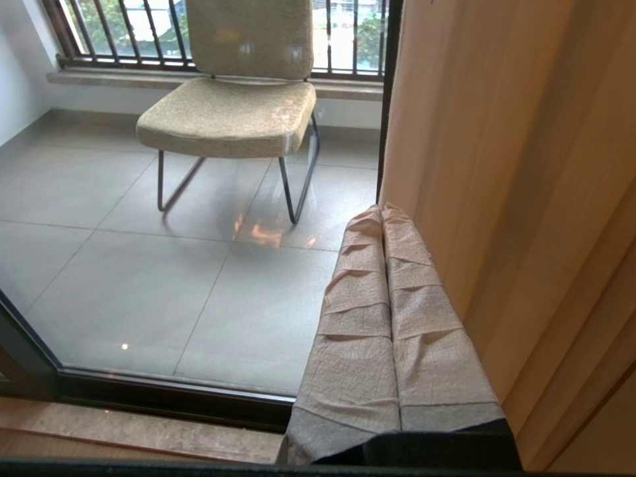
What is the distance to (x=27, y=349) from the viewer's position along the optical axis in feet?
3.783

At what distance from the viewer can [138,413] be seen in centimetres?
124.2

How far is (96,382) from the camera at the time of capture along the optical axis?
1.226 m

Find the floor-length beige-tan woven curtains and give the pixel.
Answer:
(582, 199)

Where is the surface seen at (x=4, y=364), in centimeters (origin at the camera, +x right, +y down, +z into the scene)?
(-81.3, 32.8, 113.6)

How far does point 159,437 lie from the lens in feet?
3.878

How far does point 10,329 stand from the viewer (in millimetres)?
1089

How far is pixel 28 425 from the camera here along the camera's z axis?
1.213 metres

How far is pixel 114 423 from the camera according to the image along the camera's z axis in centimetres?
121.8

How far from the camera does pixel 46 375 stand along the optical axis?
1.232 meters
